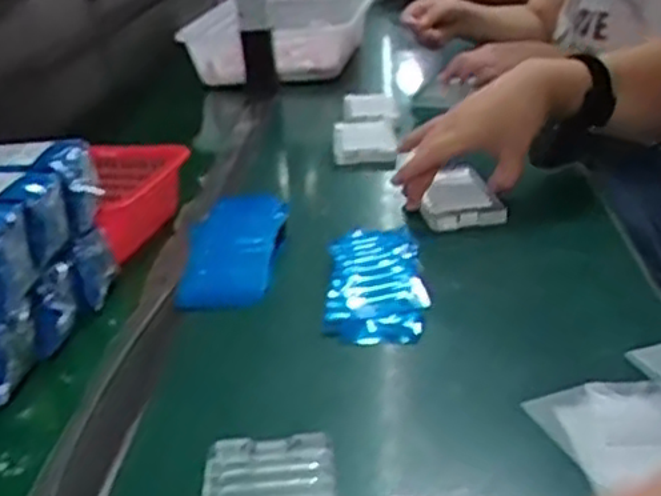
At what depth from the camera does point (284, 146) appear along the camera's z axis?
1.147 meters

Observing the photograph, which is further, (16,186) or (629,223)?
(629,223)

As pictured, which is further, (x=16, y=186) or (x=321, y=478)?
(x=16, y=186)

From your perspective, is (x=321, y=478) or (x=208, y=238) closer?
(x=321, y=478)

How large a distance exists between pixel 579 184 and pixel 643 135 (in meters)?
0.186

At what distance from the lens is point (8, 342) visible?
0.537 m

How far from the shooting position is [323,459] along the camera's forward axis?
0.448 metres

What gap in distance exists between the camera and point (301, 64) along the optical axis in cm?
118.3

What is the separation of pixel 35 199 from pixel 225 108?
651mm

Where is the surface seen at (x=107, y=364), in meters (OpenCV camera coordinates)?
(-0.152, 0.079, 0.570)

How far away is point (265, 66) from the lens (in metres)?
1.114

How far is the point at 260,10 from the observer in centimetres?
105.7

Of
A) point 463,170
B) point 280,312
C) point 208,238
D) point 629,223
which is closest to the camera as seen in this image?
point 280,312

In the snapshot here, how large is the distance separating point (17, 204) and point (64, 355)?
0.429ft

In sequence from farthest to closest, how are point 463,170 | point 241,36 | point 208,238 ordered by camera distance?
point 241,36 → point 463,170 → point 208,238

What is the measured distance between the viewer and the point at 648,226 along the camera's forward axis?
98.8 cm

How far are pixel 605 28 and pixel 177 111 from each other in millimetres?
623

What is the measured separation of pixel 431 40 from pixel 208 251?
599 millimetres

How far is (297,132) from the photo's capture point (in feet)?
3.897

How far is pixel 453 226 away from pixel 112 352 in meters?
0.306

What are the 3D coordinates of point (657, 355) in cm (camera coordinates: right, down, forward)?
(20.5, 6.7, 52.7)

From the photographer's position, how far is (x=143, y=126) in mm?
1372

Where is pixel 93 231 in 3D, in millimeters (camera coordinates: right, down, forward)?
(-179, -13, 635)
